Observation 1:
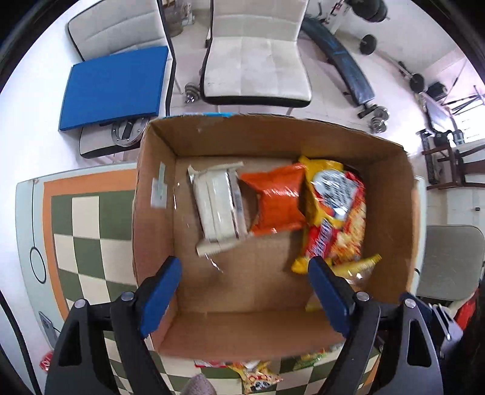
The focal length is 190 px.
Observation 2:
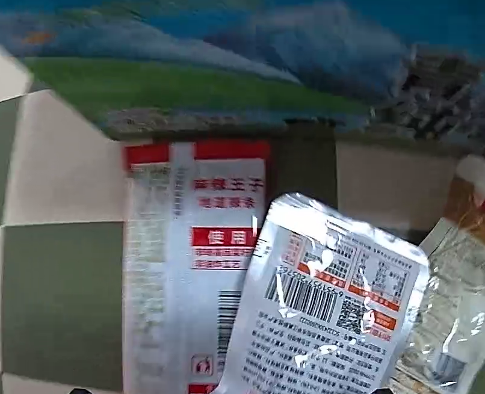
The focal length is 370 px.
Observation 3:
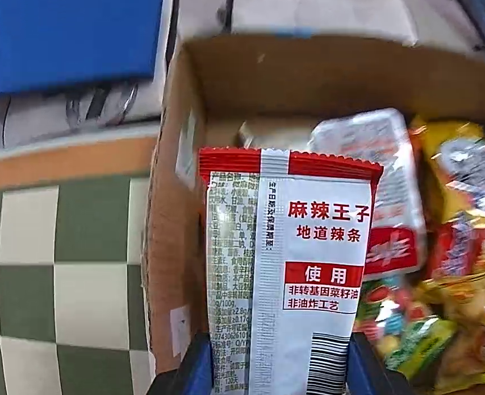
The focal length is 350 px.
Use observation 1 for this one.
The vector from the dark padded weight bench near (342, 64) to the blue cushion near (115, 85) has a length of one thousand three hundred thirty-two millimetres.
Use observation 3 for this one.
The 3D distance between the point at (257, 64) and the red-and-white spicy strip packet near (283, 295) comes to one hundred sixty-five millimetres.
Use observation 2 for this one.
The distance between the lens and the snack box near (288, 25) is eighty millimetres.
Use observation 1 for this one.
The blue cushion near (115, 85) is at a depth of three hundred ninety-six millimetres.
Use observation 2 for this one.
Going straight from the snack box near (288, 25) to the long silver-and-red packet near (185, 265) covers ninety-five millimetres.
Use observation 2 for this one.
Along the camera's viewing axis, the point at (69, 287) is one hundred thirty-nine millimetres out.
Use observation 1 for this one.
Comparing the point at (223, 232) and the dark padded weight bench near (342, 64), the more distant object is the dark padded weight bench near (342, 64).
